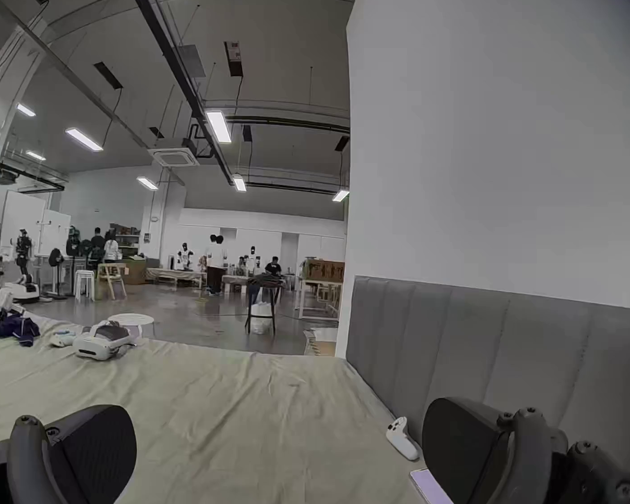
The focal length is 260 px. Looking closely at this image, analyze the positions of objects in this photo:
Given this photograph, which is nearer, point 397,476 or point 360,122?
point 397,476

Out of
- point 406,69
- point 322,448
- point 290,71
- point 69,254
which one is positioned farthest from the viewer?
point 290,71

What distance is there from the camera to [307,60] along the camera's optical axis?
4.592 meters

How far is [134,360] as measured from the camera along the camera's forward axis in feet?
2.264

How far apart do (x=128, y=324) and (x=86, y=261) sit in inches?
167.14

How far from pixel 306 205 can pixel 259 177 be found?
1.877m

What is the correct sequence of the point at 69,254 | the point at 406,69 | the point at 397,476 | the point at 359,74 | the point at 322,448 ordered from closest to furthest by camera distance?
1. the point at 397,476
2. the point at 322,448
3. the point at 406,69
4. the point at 359,74
5. the point at 69,254

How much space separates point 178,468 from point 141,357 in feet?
1.964

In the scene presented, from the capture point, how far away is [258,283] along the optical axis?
306.2 cm

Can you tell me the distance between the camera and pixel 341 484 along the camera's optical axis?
332mm

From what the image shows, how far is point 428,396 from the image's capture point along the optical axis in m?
0.482

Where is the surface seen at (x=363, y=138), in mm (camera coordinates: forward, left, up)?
(1418, -300, 670)

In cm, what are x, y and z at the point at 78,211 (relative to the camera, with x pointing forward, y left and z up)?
(610.3, 792.1, 168.3)

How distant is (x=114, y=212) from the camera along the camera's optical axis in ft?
21.383

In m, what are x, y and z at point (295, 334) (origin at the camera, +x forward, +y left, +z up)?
(3.282, 0.241, -1.101)

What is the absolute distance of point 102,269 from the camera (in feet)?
12.528

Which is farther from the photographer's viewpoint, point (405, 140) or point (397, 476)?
point (405, 140)

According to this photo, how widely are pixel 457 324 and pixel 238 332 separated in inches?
119.72

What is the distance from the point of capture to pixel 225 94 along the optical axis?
545.4 cm

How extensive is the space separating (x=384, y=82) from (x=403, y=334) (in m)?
1.156

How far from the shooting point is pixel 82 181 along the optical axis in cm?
632.8

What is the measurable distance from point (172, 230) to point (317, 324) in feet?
18.436

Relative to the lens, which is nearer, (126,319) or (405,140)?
(405,140)
